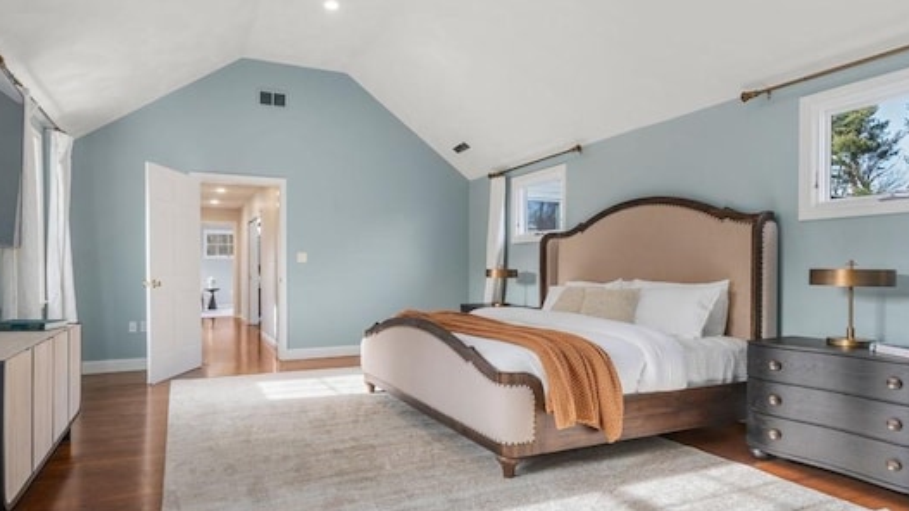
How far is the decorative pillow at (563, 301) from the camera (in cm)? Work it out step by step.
Opposite edges: (545, 308), (581, 308)
Real span ≈ 31.4 cm
Span in pixels = 581 - 545 = 36 px
Focal length ≈ 520 px
Depth = focal length × real span / span in pixels = 520 × 31.4 / 36 = 453.6 cm
